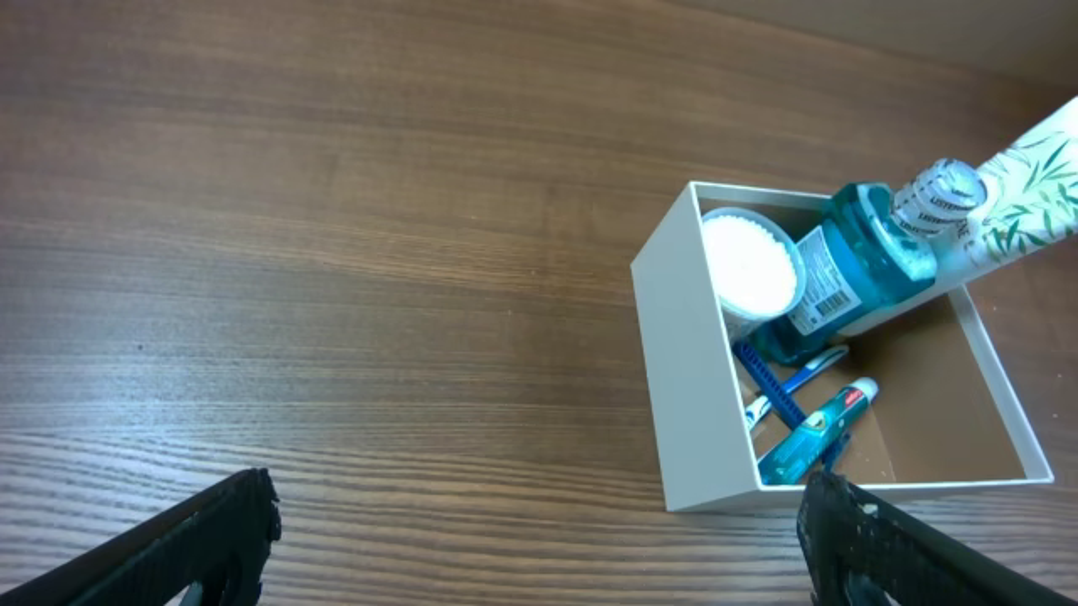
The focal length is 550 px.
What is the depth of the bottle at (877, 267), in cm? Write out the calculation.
True size ≈ 6.9 cm
Endpoints: (817, 225), (915, 294)
Size in the image = √((915 − 817)² + (294 − 225)²) = 120 px
Depth = focal length × true size ÷ size in the image = 550 × 6.9 ÷ 120 = 31.6 cm
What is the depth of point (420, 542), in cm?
30.8
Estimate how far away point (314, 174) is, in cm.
40.2
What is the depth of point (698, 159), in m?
0.496
